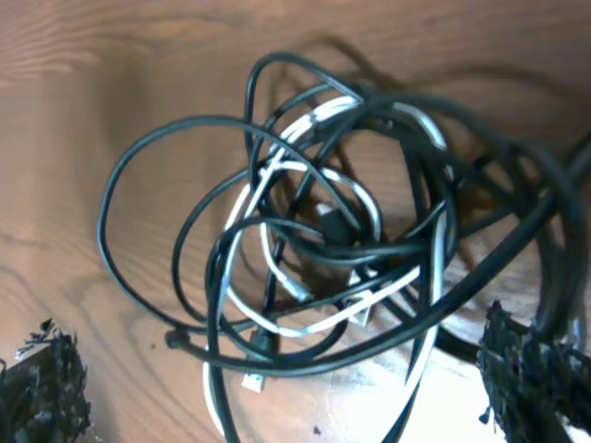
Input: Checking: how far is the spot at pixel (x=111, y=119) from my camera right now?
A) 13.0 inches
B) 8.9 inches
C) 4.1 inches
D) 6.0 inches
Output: A) 13.0 inches
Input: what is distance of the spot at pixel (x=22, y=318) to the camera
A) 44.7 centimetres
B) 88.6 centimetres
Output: A) 44.7 centimetres
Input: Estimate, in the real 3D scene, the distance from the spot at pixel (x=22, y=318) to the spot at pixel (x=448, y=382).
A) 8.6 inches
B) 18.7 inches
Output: B) 18.7 inches
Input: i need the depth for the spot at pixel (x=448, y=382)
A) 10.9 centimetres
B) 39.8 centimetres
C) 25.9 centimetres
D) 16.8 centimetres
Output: D) 16.8 centimetres
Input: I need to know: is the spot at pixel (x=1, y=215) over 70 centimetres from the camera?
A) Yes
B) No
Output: B) No
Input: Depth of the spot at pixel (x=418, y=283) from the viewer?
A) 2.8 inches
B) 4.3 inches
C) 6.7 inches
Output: C) 6.7 inches
